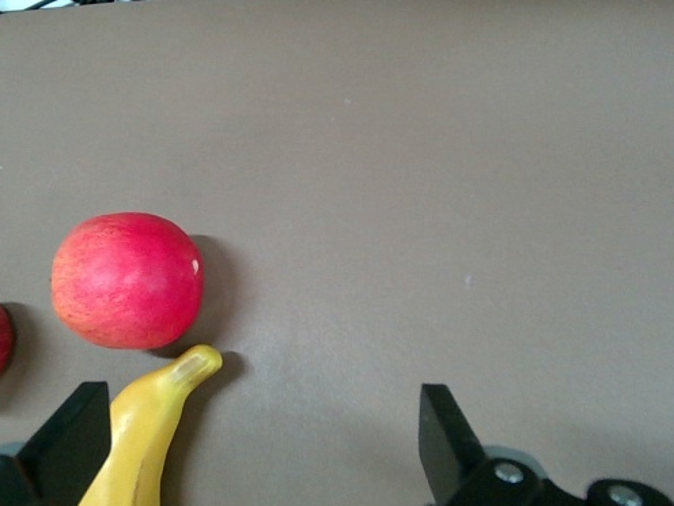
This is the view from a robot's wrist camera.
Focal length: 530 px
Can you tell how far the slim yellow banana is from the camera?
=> 24.8 centimeters.
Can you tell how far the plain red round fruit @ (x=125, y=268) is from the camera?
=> 25.2 centimeters.
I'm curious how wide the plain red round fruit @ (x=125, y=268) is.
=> 7.4 centimeters.
